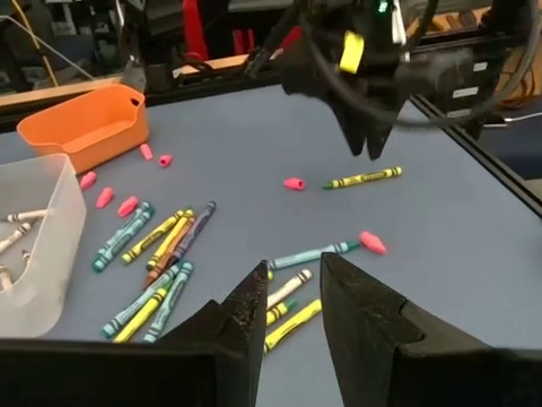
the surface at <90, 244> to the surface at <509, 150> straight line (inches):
40.3
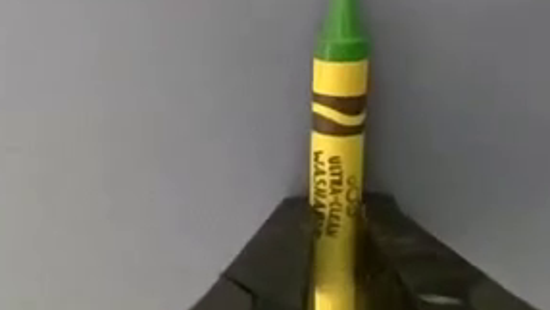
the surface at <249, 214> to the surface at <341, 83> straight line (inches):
1.1
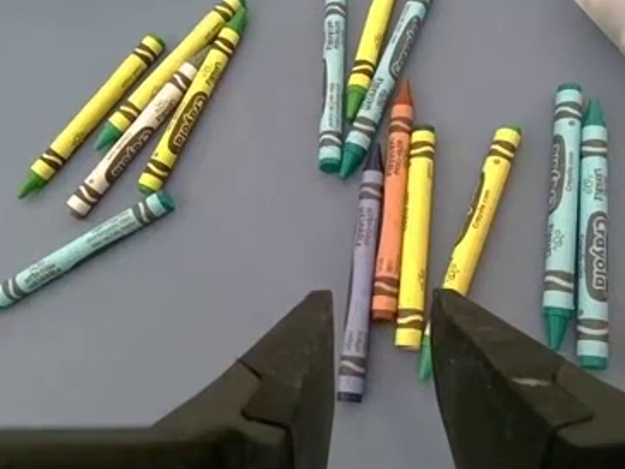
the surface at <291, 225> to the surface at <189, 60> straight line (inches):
3.5
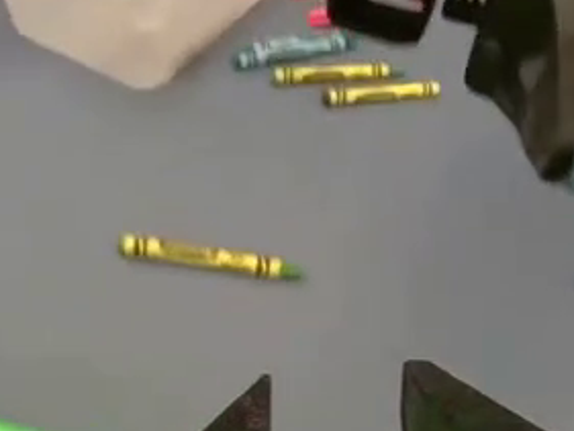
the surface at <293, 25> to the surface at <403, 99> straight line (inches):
3.8
